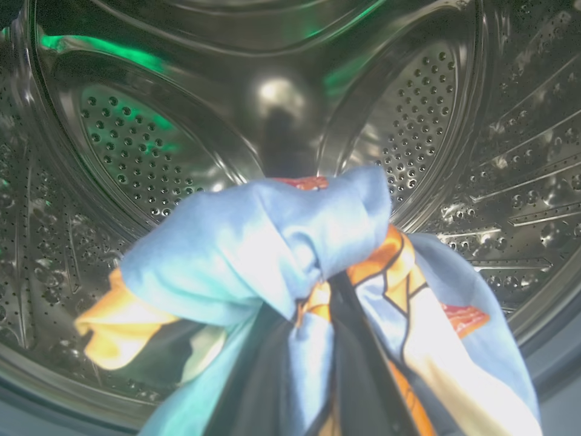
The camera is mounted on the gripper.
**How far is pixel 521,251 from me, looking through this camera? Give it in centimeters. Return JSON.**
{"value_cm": 27.0}

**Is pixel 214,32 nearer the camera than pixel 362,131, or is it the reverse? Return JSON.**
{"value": "pixel 214,32"}

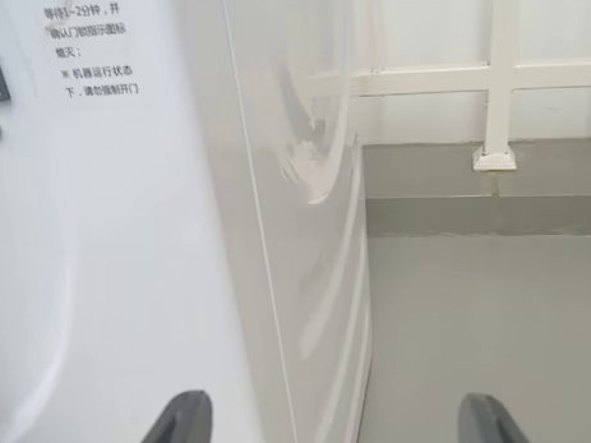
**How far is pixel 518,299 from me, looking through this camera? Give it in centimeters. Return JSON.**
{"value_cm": 85.6}

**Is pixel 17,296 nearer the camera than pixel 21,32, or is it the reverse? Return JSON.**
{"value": "pixel 21,32"}

